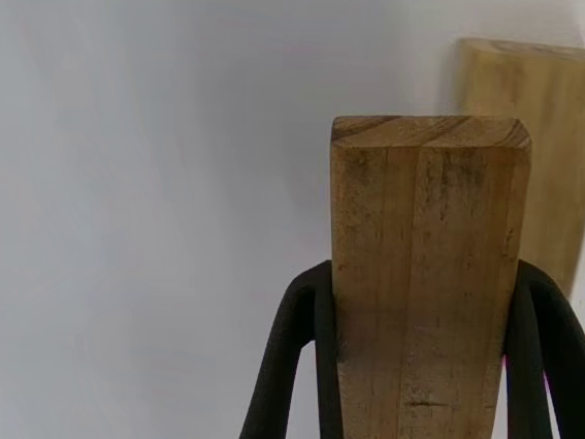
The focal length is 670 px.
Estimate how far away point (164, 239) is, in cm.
20.5
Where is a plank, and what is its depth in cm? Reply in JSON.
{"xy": [428, 173], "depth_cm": 11.5}
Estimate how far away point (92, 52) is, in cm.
18.2
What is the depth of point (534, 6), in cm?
17.6
